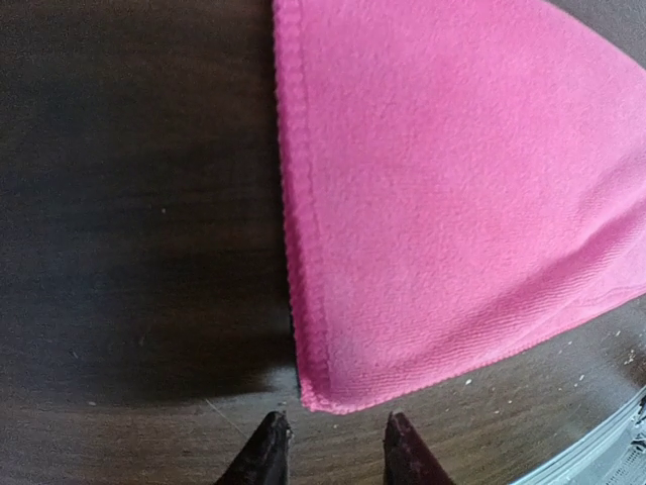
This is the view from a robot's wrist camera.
Can you tell how much farther the camera is from point x=519, y=392 than from point x=231, y=91?
Answer: Looks like 9.0 cm.
How much extra distance from the camera does point x=522, y=456 have compared with point x=311, y=141?
Answer: Roughly 12.7 cm.
